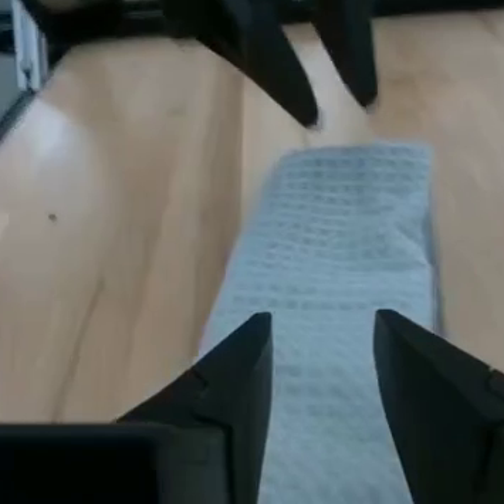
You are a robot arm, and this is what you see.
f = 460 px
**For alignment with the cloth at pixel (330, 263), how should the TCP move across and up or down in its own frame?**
right 0.016 meters; down 0.032 meters

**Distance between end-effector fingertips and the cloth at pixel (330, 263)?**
about 0.125 meters

